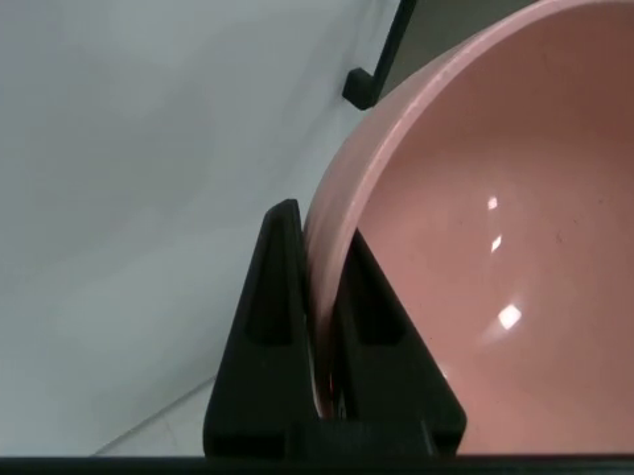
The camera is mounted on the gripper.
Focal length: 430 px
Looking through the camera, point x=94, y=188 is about 21.3 centimetres away.
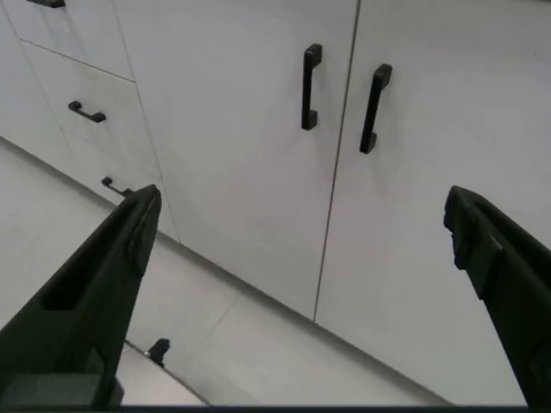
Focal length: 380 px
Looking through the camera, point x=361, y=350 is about 82.3 centimetres away.
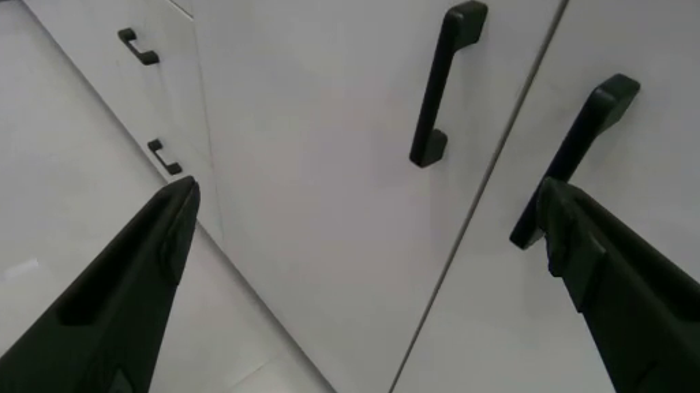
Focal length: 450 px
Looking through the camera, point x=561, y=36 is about 20.2 centimetres away.
